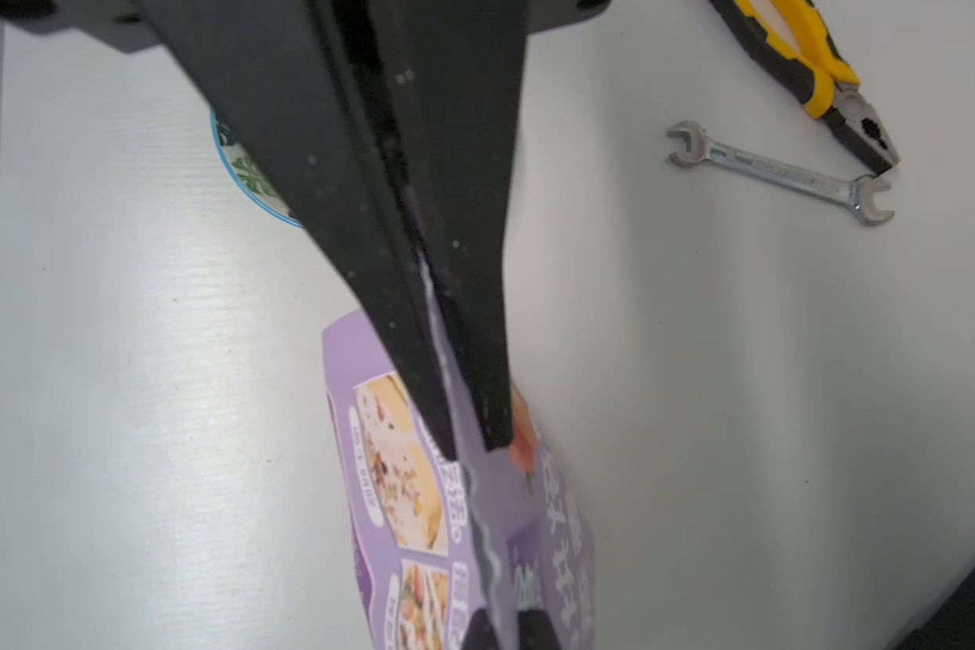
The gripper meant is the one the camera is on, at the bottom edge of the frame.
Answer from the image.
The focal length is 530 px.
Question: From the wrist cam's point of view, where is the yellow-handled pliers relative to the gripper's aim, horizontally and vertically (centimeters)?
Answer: right: 18.9 and up: 7.7

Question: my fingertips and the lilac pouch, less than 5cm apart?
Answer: yes

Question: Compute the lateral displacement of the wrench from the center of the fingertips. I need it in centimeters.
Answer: right: 21.5

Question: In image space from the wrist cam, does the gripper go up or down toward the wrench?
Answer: up

